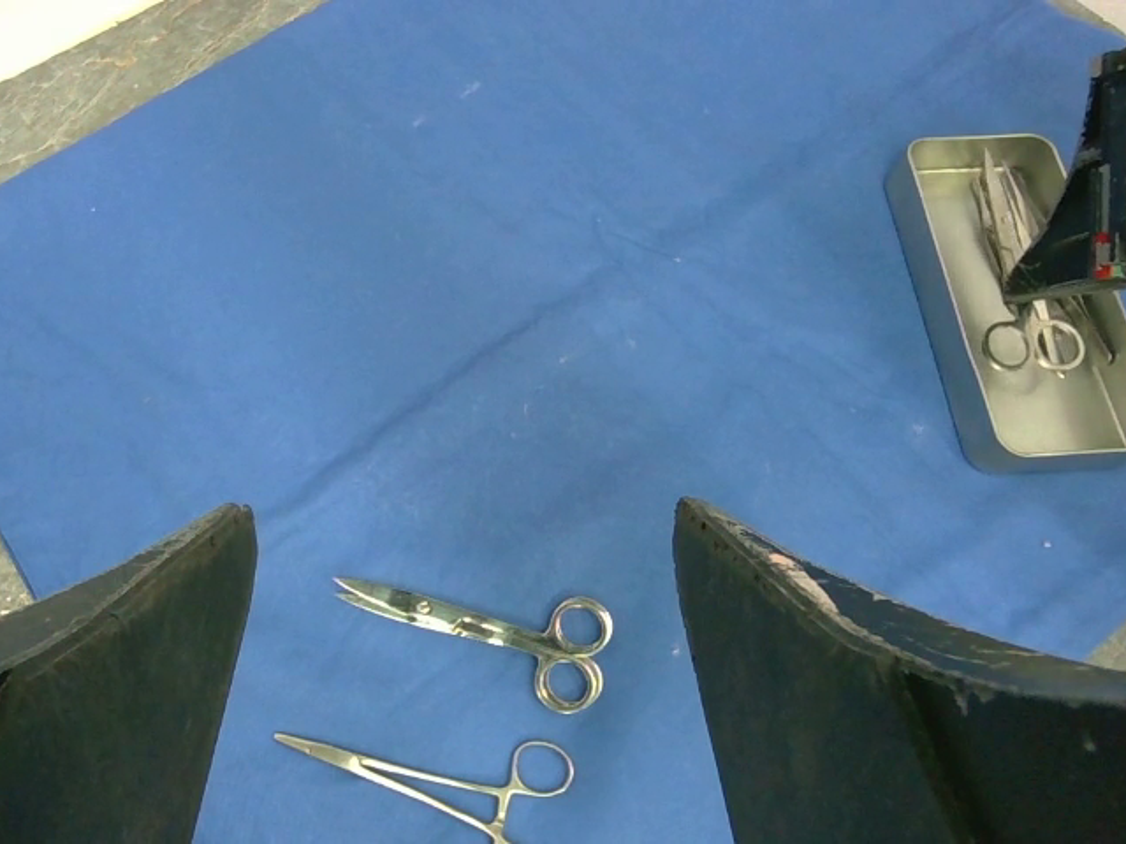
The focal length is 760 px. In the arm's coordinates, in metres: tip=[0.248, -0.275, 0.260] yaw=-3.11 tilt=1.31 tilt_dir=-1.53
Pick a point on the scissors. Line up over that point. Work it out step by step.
Scissors: pixel (363, 765)
Spot straight below the gripper: (482, 665)
Gap right in the image ≈ -0.055 m
Gap up in the image ≈ -0.044 m
Image right, in the arm's axes = (cos(yaw), sin(yaw)) = (cos(-3.11), sin(-3.11)) = (-1.000, -0.032)
Image up, in the arm's axes = (-sin(yaw), cos(yaw)) = (0.032, -1.000)
Move = gap right × image right + gap up × image up = -0.055 × (-1.000, -0.032) + (-0.044) × (0.032, -1.000) = (0.054, 0.046) m
Goal = tip + move = (0.248, -0.275) + (0.054, 0.046) = (0.302, -0.229) m
Distance to move = √(0.054² + 0.046²) = 0.071 m
Lined up already (within 0.02 m)? 0.071 ≥ 0.02, so no
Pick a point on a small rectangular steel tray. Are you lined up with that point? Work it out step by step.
Small rectangular steel tray: pixel (1082, 421)
Spot straight below the gripper: (482, 665)
Gap right in the image ≈ 0.325 m
Gap up in the image ≈ 0.121 m
Image right, in the arm's axes = (cos(yaw), sin(yaw)) = (cos(-3.11), sin(-3.11)) = (-1.000, -0.032)
Image up, in the arm's axes = (-sin(yaw), cos(yaw)) = (0.032, -1.000)
Move = gap right × image right + gap up × image up = 0.325 × (-1.000, -0.032) + 0.121 × (0.032, -1.000) = (-0.321, -0.131) m
Goal = tip + move = (0.248, -0.275) + (-0.321, -0.131) = (-0.073, -0.406) m
Distance to move = √((-0.321)² + (-0.131)²) = 0.347 m
Lined up (within 0.02 m)? 0.347 ≥ 0.02, so no
